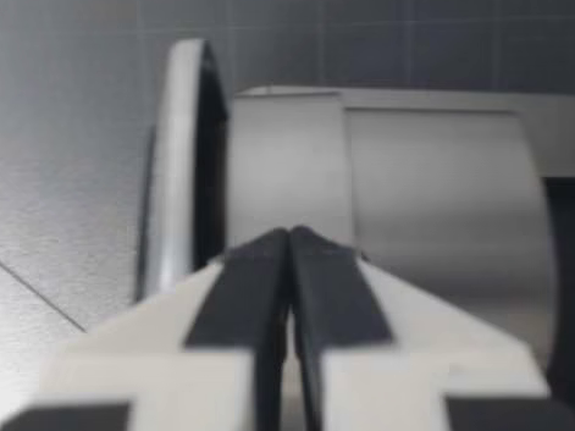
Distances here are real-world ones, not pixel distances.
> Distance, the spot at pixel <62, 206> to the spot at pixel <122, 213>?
~3.4 centimetres
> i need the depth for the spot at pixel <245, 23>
~42.0 centimetres
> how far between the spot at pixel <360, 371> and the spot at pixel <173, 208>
~11.6 centimetres
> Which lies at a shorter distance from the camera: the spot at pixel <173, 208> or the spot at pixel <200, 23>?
The spot at pixel <173, 208>
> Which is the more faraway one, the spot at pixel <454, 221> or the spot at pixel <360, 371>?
The spot at pixel <454, 221>
